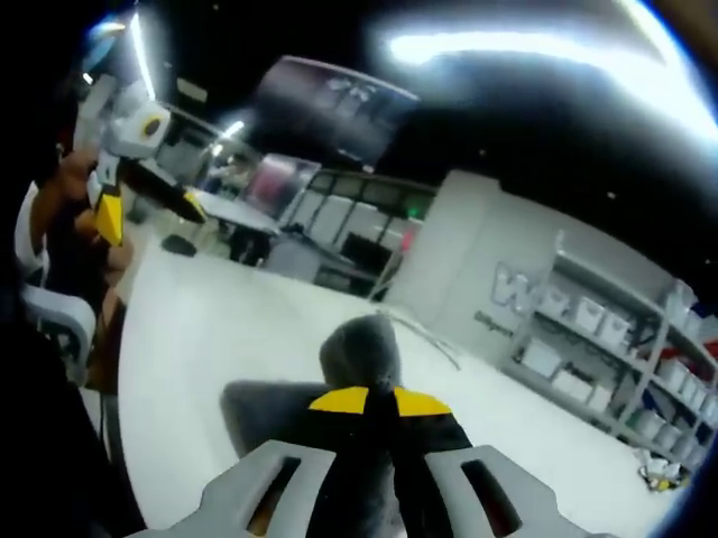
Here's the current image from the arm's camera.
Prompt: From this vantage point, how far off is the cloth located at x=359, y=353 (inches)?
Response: The camera is separated from the cloth located at x=359, y=353 by 5.2 inches.

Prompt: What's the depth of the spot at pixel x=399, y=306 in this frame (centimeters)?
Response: The camera sees the spot at pixel x=399, y=306 at a depth of 296.5 centimeters.

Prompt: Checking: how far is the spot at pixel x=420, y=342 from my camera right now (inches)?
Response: The estimated depth of the spot at pixel x=420, y=342 from the camera is 32.6 inches.

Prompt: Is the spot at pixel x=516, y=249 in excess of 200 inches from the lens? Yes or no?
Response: no

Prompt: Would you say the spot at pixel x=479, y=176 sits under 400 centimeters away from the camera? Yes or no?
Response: yes

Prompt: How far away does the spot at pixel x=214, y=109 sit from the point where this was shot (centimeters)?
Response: Measured from the camera, the spot at pixel x=214, y=109 is 298.1 centimeters away.

